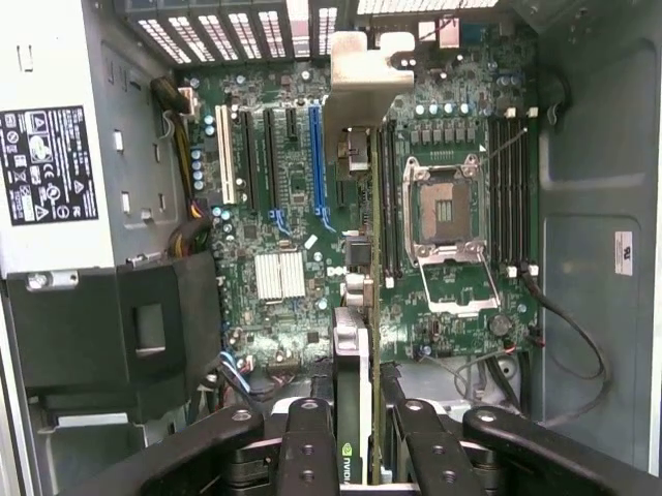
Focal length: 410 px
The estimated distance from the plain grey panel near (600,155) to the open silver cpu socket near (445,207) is 12.6 centimetres.
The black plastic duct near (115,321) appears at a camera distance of 23.7 centimetres.
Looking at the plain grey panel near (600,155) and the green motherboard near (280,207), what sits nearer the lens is the plain grey panel.
